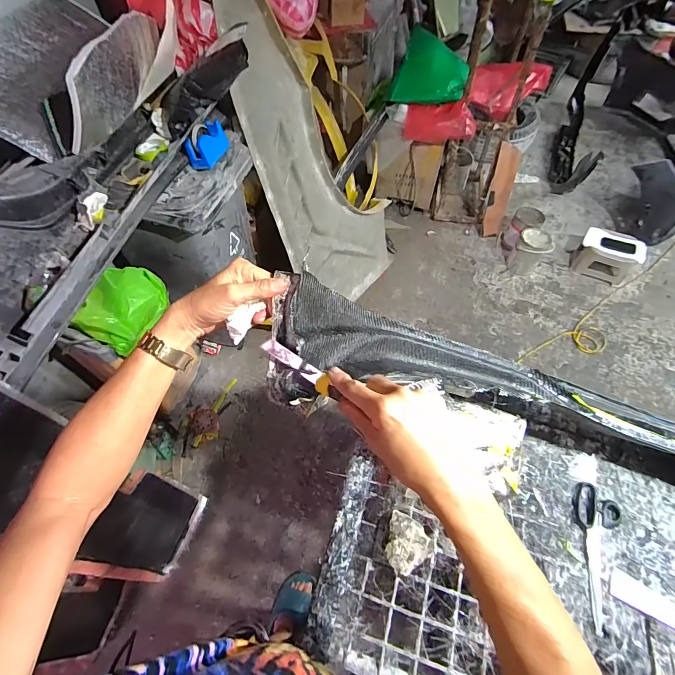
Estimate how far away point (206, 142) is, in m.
1.165
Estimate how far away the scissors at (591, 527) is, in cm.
68.6
